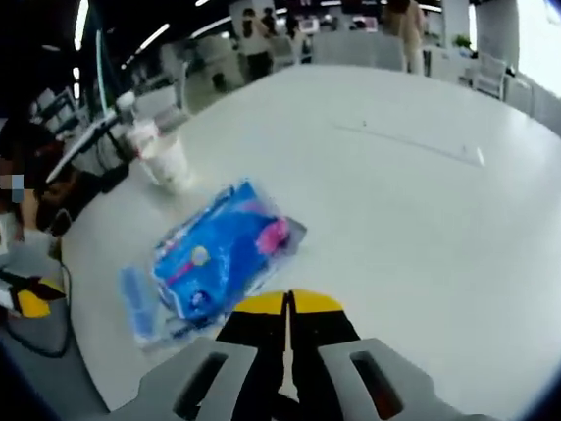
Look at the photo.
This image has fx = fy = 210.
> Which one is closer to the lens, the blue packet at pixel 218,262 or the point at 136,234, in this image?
the blue packet at pixel 218,262
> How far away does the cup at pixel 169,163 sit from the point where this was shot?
approximately 25.5 cm
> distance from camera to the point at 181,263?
approximately 17.3 cm
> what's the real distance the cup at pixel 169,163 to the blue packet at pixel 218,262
approximately 16.7 cm
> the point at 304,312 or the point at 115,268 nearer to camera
the point at 304,312
